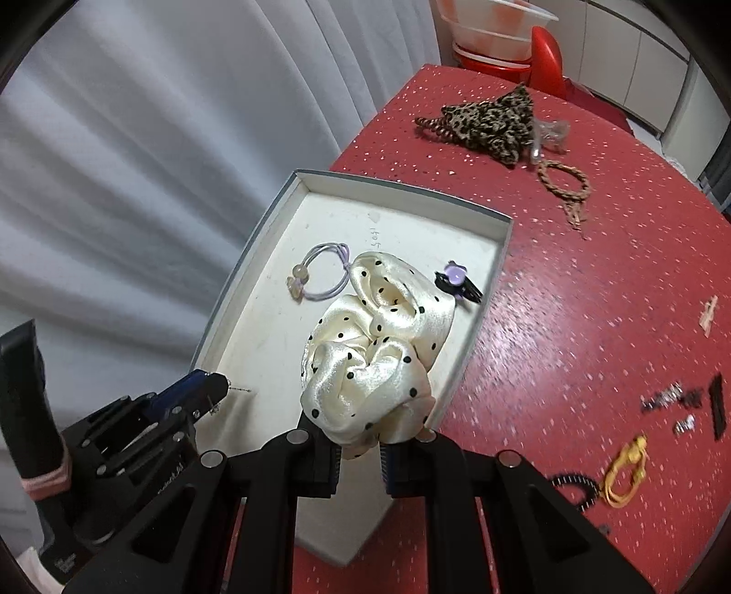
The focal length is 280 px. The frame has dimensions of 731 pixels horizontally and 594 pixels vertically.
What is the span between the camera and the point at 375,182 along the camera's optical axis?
0.721ft

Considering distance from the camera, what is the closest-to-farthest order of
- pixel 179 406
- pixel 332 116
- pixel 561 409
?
pixel 179 406, pixel 561 409, pixel 332 116

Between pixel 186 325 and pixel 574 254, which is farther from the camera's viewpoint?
pixel 186 325

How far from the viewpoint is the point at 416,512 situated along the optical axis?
16.7 cm

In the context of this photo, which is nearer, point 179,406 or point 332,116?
point 179,406

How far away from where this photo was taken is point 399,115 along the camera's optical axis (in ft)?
0.932

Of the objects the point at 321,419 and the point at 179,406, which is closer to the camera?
the point at 321,419

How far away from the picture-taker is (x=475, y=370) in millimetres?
187

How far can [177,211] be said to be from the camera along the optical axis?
0.326m

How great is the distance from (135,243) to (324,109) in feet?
1.269

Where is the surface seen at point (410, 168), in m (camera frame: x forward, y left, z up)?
(0.252, -0.052, 0.142)

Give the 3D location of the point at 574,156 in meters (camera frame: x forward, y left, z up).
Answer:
(0.203, -0.236, 0.169)

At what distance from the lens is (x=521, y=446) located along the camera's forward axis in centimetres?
16.0

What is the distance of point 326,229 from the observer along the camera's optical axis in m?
0.254

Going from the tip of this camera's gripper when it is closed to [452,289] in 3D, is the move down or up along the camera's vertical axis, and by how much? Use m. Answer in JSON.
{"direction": "up", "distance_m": 0.051}

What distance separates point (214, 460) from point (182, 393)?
4.27 inches

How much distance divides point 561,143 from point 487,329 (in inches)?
8.83

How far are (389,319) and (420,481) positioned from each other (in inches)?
2.03

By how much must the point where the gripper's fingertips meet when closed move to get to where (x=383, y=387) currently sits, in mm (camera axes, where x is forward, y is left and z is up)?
(-52, -6, 15)

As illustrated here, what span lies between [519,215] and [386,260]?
0.180 meters

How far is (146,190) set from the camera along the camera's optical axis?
10.62 inches

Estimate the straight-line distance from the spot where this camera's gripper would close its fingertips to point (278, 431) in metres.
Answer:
0.126

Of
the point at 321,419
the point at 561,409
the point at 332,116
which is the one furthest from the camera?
the point at 332,116

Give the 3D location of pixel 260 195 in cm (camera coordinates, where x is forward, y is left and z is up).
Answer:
(41.5, 16.1, 18.9)

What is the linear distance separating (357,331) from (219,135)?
382mm

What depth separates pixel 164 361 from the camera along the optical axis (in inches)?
18.13

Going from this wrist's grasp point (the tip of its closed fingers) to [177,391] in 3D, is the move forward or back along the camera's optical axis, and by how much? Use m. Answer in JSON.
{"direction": "forward", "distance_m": 0.019}
